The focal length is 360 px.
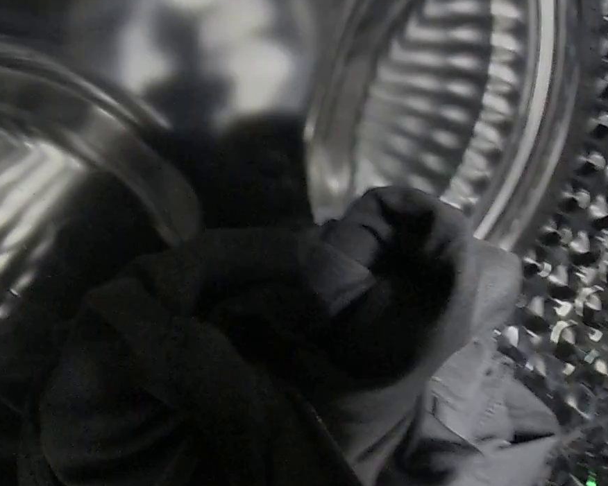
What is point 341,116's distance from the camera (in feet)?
0.508

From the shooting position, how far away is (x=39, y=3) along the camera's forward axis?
0.096m

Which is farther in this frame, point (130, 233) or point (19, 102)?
point (130, 233)

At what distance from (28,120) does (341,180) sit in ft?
0.473

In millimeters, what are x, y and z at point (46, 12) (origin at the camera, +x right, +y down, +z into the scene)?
(-98, -88, 98)

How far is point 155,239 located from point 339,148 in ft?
0.312

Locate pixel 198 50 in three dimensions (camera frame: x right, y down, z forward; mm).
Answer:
(-39, -74, 121)

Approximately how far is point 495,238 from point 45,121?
11.43 inches

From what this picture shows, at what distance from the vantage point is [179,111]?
0.430ft

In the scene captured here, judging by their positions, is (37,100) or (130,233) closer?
(37,100)

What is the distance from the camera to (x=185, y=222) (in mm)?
153

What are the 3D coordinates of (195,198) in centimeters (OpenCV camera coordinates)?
(-4.6, -1.9, 14.9)

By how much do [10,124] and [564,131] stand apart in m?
0.326

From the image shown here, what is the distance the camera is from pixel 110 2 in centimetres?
10.4

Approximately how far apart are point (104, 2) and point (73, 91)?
0.038 m

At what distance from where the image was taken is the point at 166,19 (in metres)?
0.112

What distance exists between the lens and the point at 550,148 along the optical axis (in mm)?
227

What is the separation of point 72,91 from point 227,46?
0.066 metres

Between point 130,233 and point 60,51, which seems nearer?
point 60,51

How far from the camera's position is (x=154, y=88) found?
125mm

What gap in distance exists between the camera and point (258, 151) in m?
0.146
